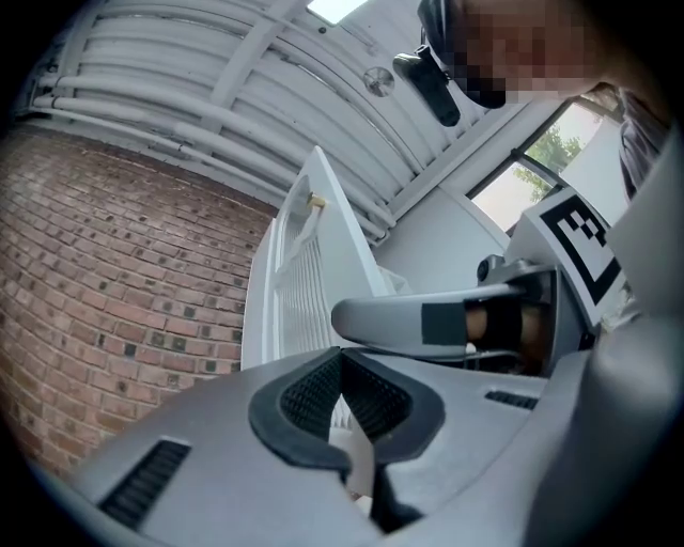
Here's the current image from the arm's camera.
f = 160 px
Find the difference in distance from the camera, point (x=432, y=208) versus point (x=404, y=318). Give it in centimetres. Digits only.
145.9
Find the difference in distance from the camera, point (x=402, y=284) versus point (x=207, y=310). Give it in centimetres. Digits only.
68.3
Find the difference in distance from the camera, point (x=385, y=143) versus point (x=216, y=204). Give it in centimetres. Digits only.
50.0
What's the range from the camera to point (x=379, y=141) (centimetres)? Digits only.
127.0
